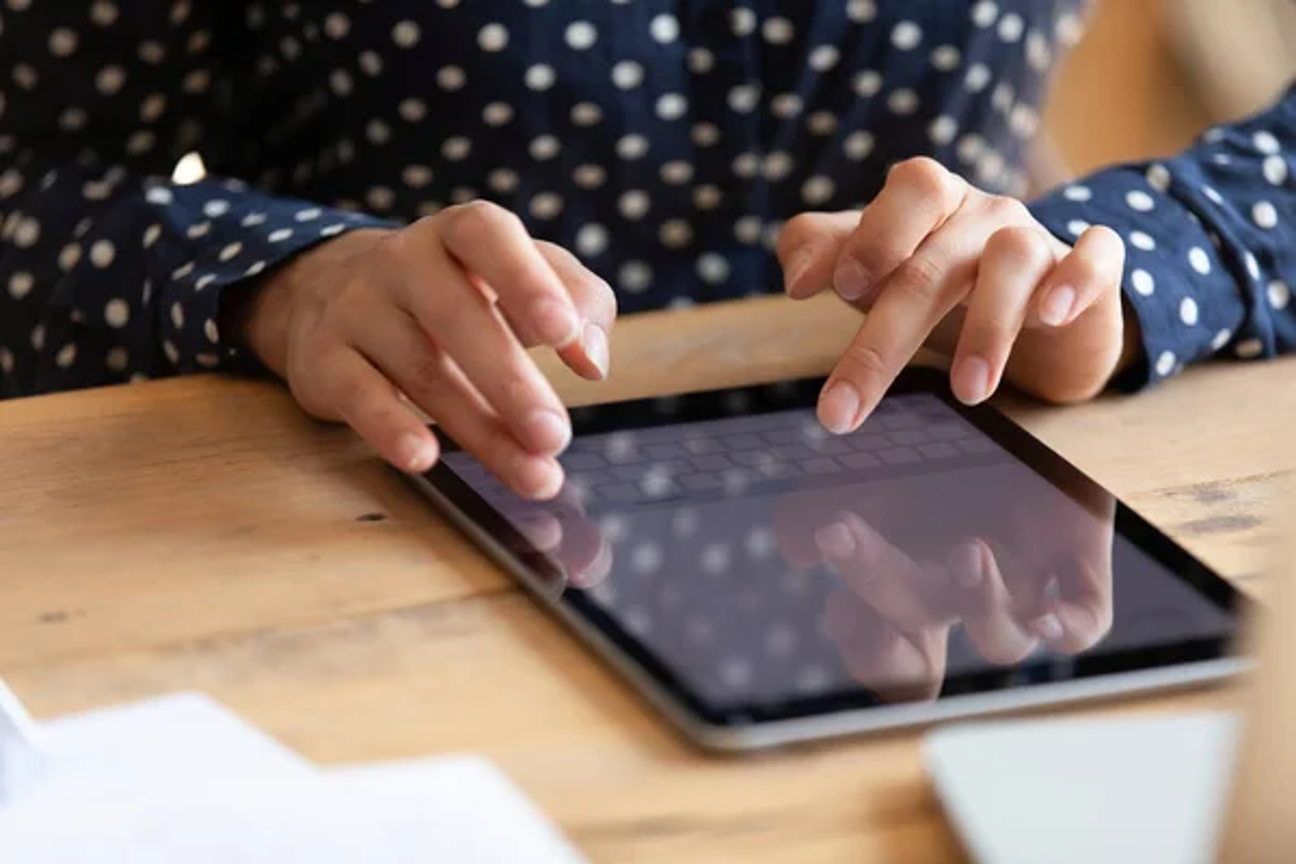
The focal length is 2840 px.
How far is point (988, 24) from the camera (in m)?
1.276
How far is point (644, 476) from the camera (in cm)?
94.4
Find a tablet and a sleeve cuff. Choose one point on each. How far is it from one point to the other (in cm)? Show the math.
Tablet: pixel (841, 564), depth ≈ 86.6 cm
Sleeve cuff: pixel (227, 260), depth ≈ 108.5 cm
Offset across the image ≈ 24.4 cm
Depth offset = 108.5 − 86.6 = 21.9 cm
Total distance = √(offset across the image² + depth offset²) = √(24.4² + 21.9²) = 32.8 cm
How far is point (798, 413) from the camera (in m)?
1.007
